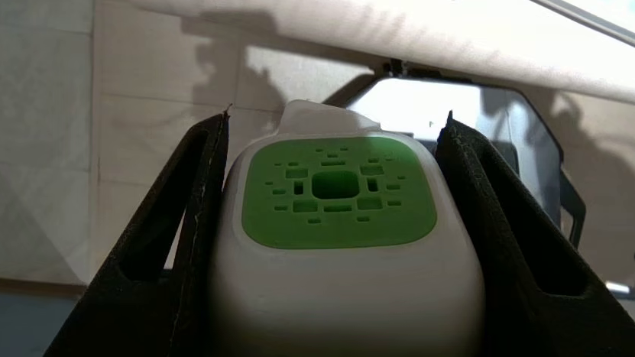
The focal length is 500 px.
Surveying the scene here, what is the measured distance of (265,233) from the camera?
7.9 centimetres

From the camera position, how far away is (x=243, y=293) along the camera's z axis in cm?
7.4

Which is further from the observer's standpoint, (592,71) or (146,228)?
(592,71)

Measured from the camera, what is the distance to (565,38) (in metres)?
0.334

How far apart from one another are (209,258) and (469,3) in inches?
11.60

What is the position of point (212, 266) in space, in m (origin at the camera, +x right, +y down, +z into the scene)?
(-0.017, 0.014, 0.080)

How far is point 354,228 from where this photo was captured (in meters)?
0.080

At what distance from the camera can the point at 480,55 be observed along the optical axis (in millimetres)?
340

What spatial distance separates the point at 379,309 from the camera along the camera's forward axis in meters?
0.072

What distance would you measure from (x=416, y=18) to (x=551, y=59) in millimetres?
97

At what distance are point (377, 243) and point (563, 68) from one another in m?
0.319

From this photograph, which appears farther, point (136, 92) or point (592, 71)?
point (136, 92)

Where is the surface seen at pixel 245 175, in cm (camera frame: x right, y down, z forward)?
(-1.3, -0.1, 9.0)

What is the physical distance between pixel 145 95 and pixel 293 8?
79.3cm

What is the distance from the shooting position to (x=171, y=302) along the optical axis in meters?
0.069

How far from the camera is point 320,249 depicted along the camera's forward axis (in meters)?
0.077

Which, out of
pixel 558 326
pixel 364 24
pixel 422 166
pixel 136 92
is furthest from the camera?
pixel 136 92

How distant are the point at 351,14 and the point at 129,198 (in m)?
0.916

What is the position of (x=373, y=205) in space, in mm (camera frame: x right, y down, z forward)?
(9, 4, 84)

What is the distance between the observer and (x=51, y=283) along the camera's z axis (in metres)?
1.175

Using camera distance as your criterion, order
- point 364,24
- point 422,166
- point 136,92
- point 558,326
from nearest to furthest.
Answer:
point 558,326 → point 422,166 → point 364,24 → point 136,92
